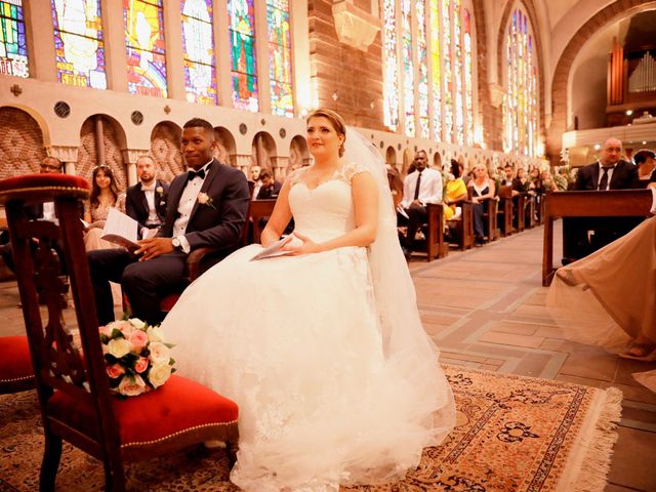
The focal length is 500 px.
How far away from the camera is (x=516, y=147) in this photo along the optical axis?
2222cm

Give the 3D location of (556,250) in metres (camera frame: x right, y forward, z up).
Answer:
(3.41, 7.48, -0.07)

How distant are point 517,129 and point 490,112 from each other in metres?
4.06

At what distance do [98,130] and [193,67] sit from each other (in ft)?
6.71

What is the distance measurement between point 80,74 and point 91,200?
7.19 ft

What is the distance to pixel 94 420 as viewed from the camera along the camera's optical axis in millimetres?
1491

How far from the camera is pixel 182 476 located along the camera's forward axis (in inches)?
73.5

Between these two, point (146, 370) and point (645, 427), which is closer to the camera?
point (146, 370)

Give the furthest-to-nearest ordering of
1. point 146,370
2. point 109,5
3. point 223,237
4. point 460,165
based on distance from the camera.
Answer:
point 460,165 > point 109,5 > point 223,237 > point 146,370

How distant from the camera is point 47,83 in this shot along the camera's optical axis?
6.13 meters

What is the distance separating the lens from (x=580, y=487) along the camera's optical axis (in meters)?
1.71

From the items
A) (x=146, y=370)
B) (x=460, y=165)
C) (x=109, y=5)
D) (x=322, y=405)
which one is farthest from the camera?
(x=460, y=165)

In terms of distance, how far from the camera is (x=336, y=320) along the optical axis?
6.68 feet

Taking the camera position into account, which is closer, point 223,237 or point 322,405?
point 322,405

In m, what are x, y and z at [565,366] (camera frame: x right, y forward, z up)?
(1.37, 2.90, -0.70)

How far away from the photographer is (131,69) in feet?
23.9

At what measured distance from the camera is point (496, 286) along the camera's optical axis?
5.23 metres

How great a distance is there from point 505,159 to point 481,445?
20.0 metres

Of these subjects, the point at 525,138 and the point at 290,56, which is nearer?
the point at 290,56

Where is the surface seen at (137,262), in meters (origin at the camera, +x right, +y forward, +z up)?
(-1.09, 2.86, -0.10)

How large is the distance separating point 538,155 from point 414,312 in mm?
24771

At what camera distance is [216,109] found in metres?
8.23

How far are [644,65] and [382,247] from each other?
27313mm
